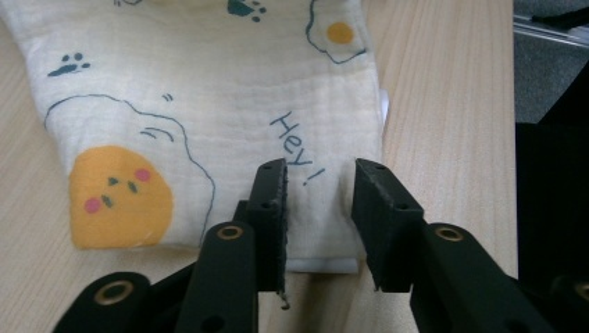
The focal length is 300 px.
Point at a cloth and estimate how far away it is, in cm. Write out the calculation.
Pixel: (195, 89)
Edges: (47, 131), (381, 131)
Span in pixels = 381 - 47 = 334 px
Real span ≈ 11.6 cm
Depth = focal length × real span / span in pixels = 300 × 11.6 / 334 = 10.4 cm
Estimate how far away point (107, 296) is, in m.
0.052
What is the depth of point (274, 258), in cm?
7.2
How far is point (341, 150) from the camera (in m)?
0.103
